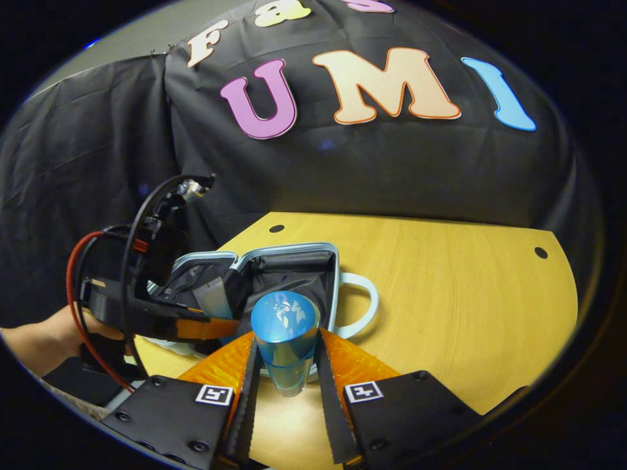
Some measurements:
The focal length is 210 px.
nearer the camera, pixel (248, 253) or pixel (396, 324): pixel (396, 324)
